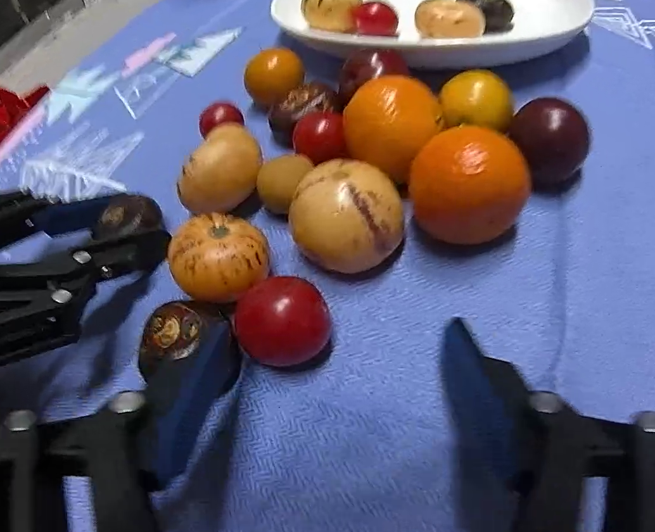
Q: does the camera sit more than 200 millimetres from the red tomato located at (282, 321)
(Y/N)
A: N
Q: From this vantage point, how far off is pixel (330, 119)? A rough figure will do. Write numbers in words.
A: one hundred seventy-two millimetres
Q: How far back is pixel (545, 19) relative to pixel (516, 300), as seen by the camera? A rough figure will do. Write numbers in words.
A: ninety-one millimetres
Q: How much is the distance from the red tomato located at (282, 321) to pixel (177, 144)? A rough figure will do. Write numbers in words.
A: one hundred seventy-five millimetres
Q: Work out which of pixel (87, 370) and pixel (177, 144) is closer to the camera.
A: pixel (87, 370)
